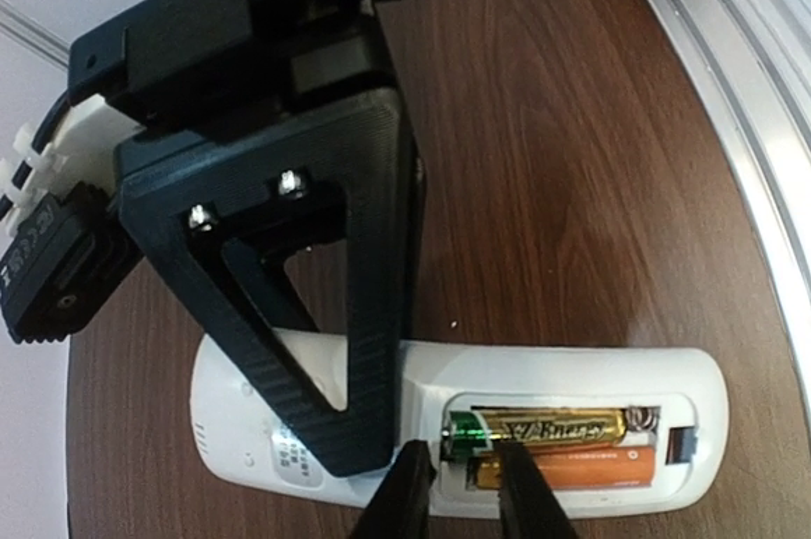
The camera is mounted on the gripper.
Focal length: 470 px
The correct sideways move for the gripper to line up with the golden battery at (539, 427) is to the right.
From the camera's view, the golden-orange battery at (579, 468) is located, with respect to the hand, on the right.
